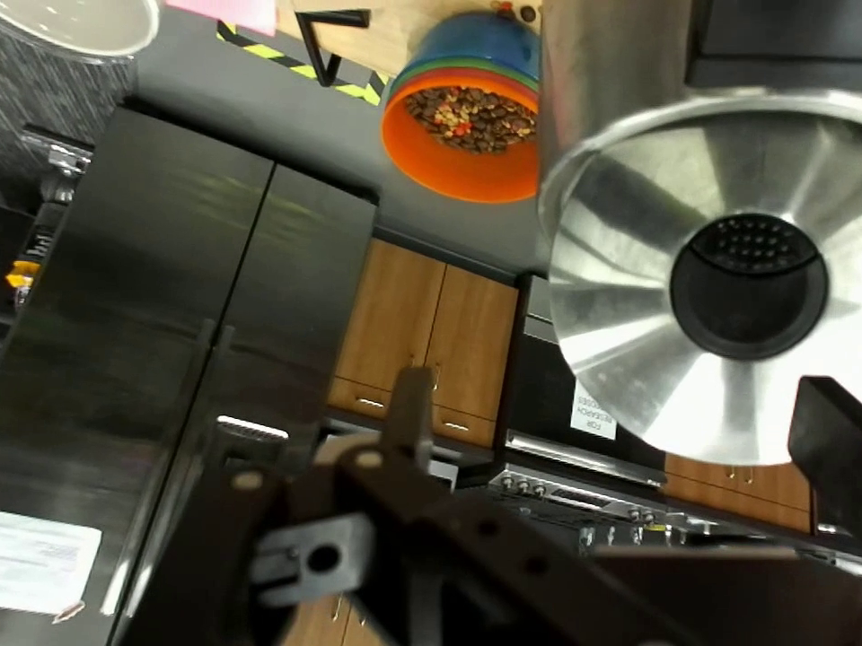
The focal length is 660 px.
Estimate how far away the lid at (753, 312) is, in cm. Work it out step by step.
Physical size: about 9.8 cm
Edge pixels: (751, 464), (756, 111)
Size in the image = sqrt((756 - 751)^2 + (464 - 111)^2) = 353 px
Distance from the camera = focal length * physical size / size in the image = 660 * 9.8 / 353 = 18.3 cm
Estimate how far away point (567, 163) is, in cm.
18.6
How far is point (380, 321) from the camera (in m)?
2.935
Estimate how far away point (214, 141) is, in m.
2.390
